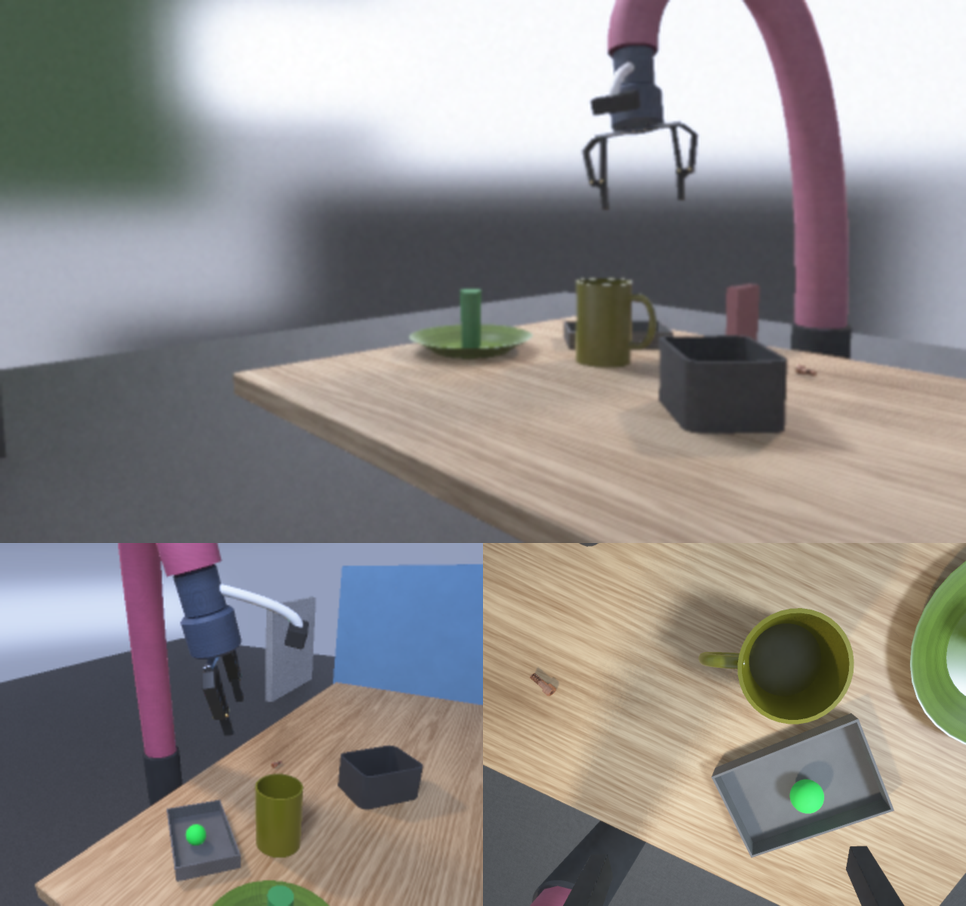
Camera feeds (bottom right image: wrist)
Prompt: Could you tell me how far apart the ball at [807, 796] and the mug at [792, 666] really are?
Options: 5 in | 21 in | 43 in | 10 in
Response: 5 in

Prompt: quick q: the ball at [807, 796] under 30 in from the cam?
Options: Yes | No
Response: Yes

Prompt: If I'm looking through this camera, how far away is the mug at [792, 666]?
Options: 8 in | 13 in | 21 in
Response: 13 in

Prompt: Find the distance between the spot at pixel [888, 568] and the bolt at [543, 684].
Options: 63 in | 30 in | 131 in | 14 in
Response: 14 in

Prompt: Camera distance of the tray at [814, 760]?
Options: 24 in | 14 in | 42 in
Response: 14 in

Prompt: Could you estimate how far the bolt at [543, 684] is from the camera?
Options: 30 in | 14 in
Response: 14 in

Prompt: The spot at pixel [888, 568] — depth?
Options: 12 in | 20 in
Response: 12 in

